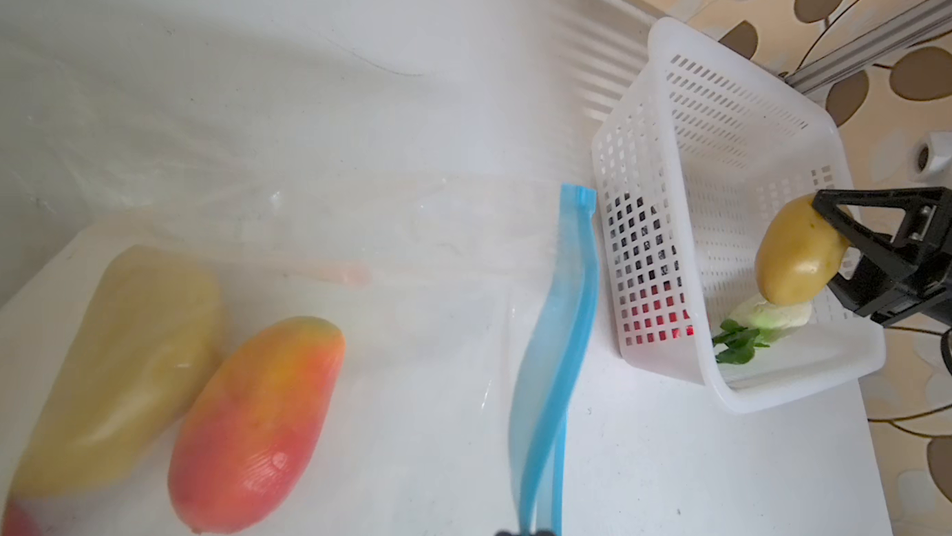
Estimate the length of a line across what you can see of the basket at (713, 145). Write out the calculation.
Actual size ≈ 27.9 cm
Opposite edges: (685, 25), (764, 408)
Size in pixels = √((764 - 685)² + (408 - 25)²) = 391 px
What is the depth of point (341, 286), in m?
0.261
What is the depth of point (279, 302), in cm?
24.0
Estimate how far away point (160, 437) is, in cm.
20.0
